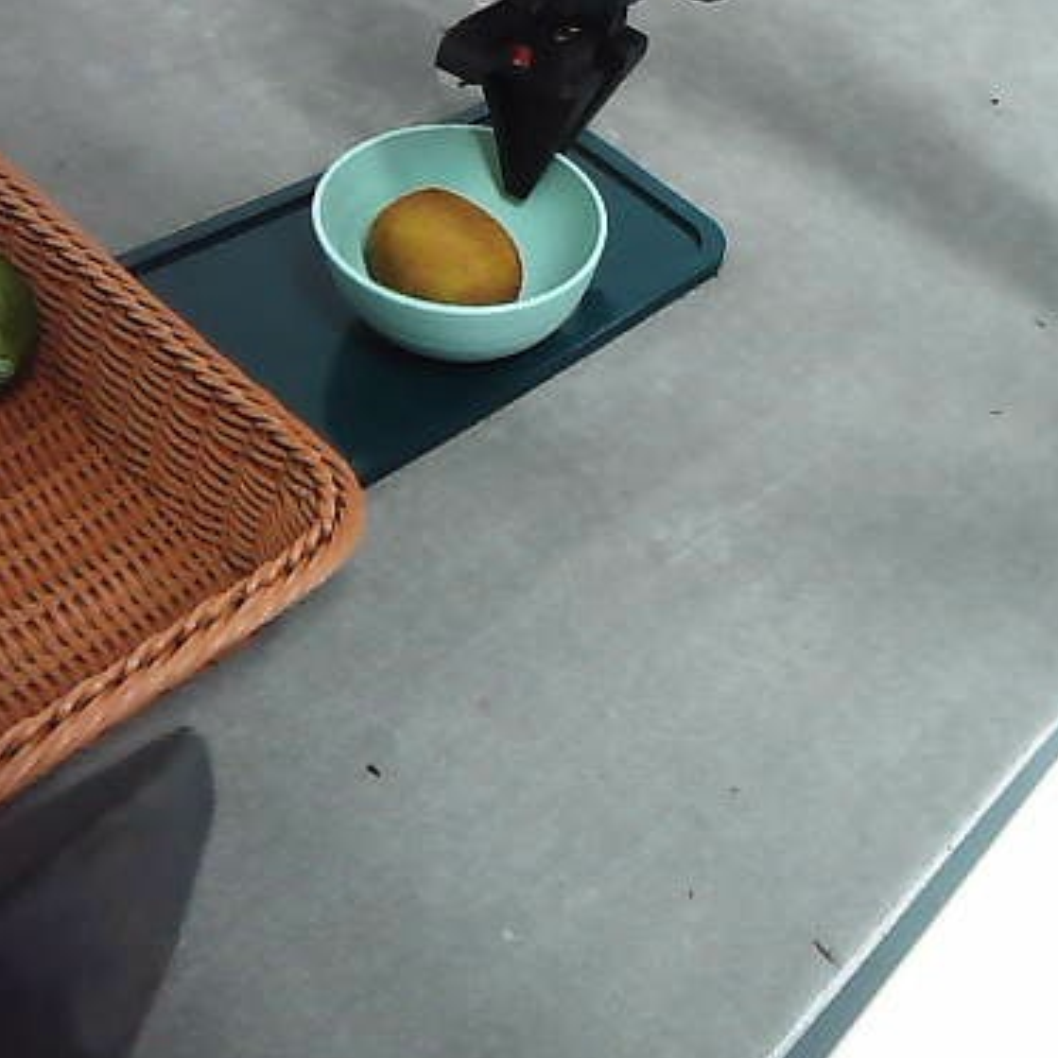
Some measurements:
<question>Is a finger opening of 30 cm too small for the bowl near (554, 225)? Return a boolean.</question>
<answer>False</answer>
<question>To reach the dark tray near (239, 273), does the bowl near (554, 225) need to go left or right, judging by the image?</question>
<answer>Left.</answer>
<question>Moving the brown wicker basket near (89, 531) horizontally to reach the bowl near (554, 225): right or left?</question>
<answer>Right.</answer>
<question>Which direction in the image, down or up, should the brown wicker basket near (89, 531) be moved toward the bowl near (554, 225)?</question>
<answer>Up.</answer>
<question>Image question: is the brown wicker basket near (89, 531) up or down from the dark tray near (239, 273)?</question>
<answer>Down.</answer>
